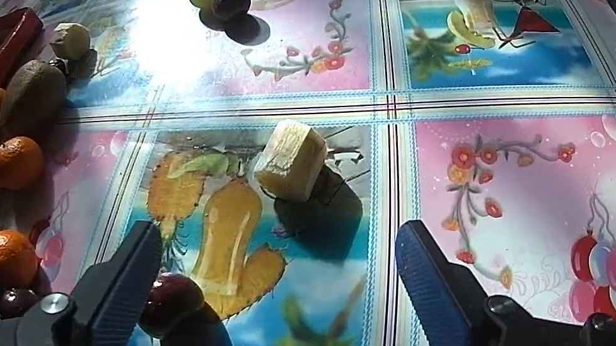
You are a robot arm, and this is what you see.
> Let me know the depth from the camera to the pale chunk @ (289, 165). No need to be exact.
0.16 meters
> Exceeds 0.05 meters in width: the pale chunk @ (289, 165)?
no
